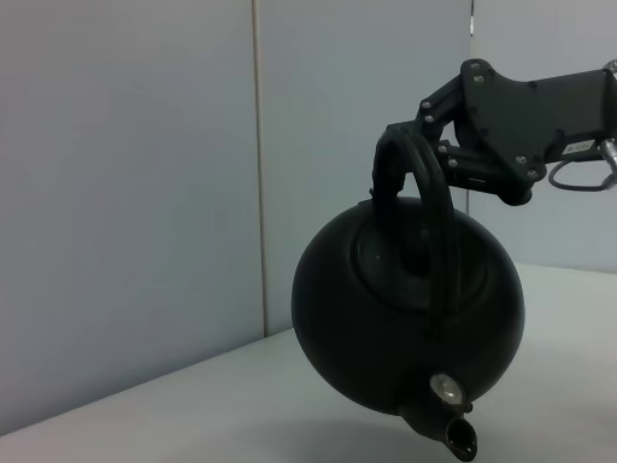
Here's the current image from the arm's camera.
Operator: closest to cam between the arched handle at 434,206 and the pale wall at 88,176? Return JSON.
Robot: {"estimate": "arched handle"}
Operator: closest to cam between the teapot at 400,322 and the surface at 321,455? Return JSON.
Robot: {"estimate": "teapot at 400,322"}
Operator: closest to cam between the surface at 218,262 and the surface at 480,447? Return JSON.
Robot: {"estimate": "surface at 480,447"}
Operator: closest to cam between the surface at 271,344 and the surface at 22,71? Return JSON.
Robot: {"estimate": "surface at 22,71"}
